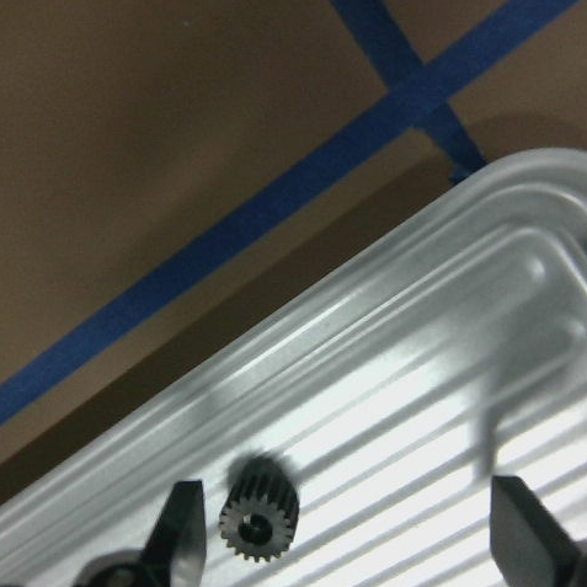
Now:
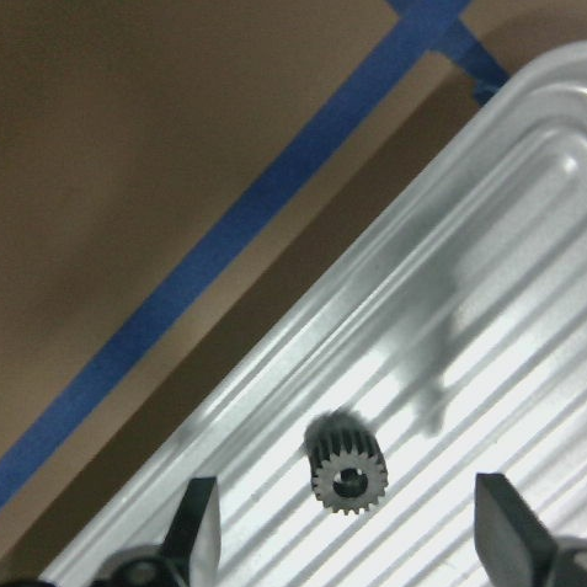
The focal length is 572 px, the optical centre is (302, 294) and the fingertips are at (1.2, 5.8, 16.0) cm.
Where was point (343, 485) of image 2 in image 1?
[251, 530]
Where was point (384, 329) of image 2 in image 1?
[336, 378]
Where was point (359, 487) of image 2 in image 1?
[264, 536]
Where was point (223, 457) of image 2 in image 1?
[149, 470]
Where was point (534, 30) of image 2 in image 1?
[520, 128]
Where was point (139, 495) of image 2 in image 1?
[54, 493]
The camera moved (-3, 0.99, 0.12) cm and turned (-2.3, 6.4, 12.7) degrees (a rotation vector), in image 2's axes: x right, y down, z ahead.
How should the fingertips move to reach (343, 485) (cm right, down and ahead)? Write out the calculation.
In image 1: (251, 530)
Lens distortion: small
With the camera's turn undone = (251, 530) rotated by (2.3, -6.4, -12.7) degrees = (238, 519)
Shift in x = 238 - 343 = -105 px
Pixels from centre = 238 - 302 = -64 px
Depth = (focal length * move right - pixels from centre * move ahead) / shift = (572 * (-3) - (-64) * 0.12) / (-105) = (-1716 - (-7.68)) / (-105) = -1708.32 / (-105) = 16.3 cm
Right of the camera = (x - centre x) * depth / focal length = (343 - 302) * 16.3 / 572 = 1.2 cm
Down from the camera = (y - centre y) * depth / focal length = (485 - 294) * 16.3 / 572 = 5.4 cm
From the fingertips = (right, down, depth) - fingertips = (1.2, 5.4, 16.3) - (1.2, 5.8, 16.0) = (0.0, -0.4, 0.3) cm
Between the fingers? yes
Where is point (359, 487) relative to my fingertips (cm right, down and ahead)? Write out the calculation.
In image 1: (264, 536)
Lens distortion: small
With the camera's turn undone = (264, 536) rotated by (2.3, -6.4, -12.7) degrees = (252, 521)
Shift in x = 252 - 359 = -107 px
Pixels from centre = 252 - 302 = -50 px
Depth = (focal length * move right - pixels from centre * move ahead) / shift = (572 * (-3) - (-50) * 0.12) / (-107) = (-1716 - (-6)) / (-107) = -1710 / (-107) = 16.0 cm
Right of the camera = (x - centre x) * depth / focal length = (359 - 302) * 16.0 / 572 = 1.6 cm
Down from the camera = (y - centre y) * depth / focal length = (487 - 294) * 16.0 / 572 = 5.4 cm
From the fingertips = (right, down, depth) - fingertips = (1.6, 5.4, 16.0) - (1.2, 5.8, 16.0) = (0.4, -0.4, 0.0) cm
Between the fingers? yes
